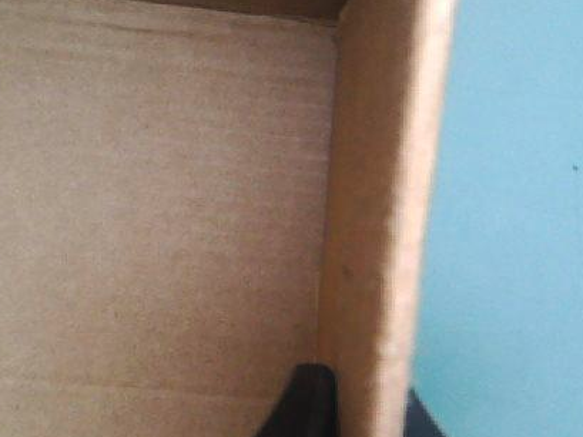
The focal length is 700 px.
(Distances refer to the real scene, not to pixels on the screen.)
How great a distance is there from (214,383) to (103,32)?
0.285 ft

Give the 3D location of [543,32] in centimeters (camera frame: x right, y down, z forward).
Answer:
(6.8, -5.0, 18.7)

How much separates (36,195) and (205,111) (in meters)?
0.044

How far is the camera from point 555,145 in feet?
0.610

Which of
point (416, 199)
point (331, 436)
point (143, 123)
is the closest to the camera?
point (416, 199)

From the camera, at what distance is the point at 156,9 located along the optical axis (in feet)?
0.546

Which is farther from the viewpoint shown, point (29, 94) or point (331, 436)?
point (29, 94)

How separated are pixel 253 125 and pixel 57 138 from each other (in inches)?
1.79

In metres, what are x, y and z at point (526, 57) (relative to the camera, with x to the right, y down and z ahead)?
(0.063, -0.043, 0.187)

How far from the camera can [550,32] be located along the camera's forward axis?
187 mm

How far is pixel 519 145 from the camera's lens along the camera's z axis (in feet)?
0.610

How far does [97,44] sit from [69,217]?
1.60 inches

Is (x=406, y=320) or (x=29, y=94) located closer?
(x=406, y=320)

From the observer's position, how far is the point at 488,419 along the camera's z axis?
18.3cm

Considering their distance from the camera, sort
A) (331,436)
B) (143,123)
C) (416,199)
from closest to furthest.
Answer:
(416,199) < (331,436) < (143,123)

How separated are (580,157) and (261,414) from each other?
10.8cm

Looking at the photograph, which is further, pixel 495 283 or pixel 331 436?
pixel 495 283

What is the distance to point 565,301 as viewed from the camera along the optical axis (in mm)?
184

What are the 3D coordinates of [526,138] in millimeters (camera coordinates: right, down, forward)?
(63, -21, 186)

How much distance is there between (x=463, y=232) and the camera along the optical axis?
0.606ft

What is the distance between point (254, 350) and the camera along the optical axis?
0.563 ft

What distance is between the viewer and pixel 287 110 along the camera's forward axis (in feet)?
0.552

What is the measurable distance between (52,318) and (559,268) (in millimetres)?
130
